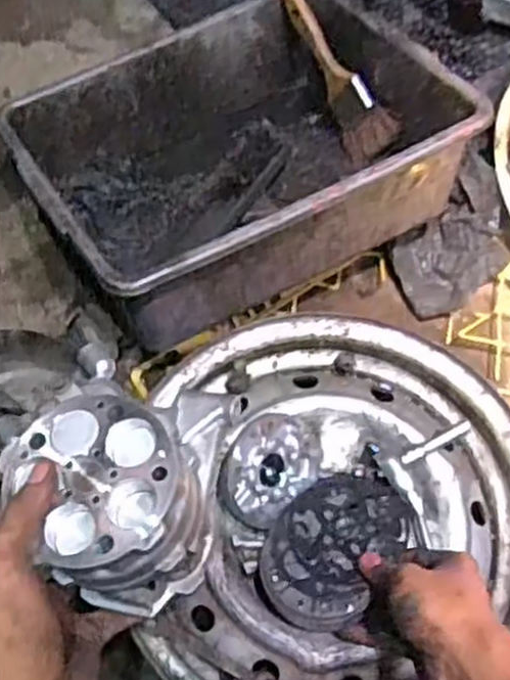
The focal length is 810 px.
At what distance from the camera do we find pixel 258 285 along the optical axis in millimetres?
754

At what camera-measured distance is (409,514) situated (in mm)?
644

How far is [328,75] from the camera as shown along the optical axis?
0.880 metres

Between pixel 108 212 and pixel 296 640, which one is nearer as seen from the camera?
pixel 296 640

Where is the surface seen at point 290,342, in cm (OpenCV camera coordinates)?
(3.0, 0.4, 70.9)

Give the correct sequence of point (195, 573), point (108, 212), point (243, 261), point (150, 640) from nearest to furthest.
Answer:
point (195, 573)
point (150, 640)
point (243, 261)
point (108, 212)

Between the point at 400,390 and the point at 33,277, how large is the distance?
0.409m

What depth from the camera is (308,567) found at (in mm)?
594

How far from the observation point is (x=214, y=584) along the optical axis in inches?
23.99

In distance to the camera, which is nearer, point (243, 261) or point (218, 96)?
point (243, 261)

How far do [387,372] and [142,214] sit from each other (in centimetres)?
31.3

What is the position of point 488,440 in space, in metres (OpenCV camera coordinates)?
(0.196, 0.087, 0.698)

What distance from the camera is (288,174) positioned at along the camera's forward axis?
2.873 feet

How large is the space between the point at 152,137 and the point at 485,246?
0.370 meters

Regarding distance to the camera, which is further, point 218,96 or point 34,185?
point 218,96

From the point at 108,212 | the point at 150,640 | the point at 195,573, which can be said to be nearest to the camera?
the point at 195,573

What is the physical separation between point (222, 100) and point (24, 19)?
0.917 ft

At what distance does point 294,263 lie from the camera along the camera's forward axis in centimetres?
76.4

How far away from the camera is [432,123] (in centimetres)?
82.9

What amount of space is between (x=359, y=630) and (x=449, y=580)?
10.9 cm

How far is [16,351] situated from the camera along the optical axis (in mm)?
773

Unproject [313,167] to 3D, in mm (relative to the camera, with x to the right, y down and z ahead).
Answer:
(59, -177, 885)

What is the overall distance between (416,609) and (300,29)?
623 millimetres
